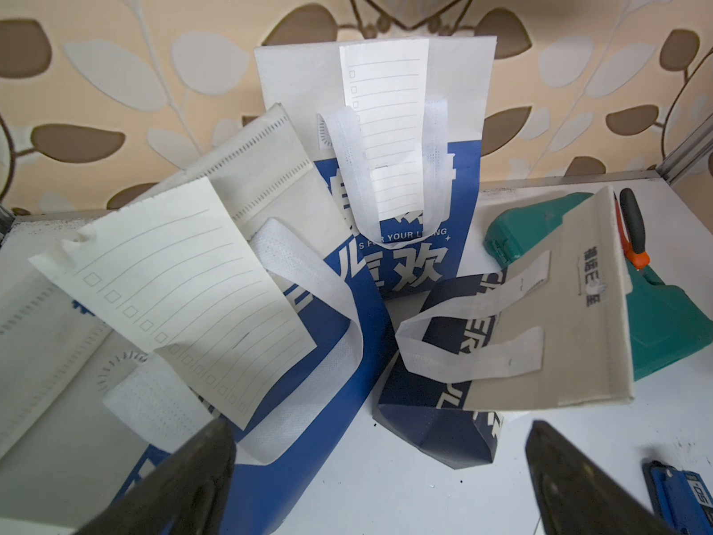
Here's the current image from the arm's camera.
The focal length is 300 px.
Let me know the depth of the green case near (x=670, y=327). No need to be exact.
35 cm

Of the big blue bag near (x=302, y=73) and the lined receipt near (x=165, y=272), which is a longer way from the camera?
the big blue bag

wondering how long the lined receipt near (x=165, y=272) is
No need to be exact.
13 cm

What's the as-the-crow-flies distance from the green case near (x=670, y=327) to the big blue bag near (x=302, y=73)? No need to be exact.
47 cm

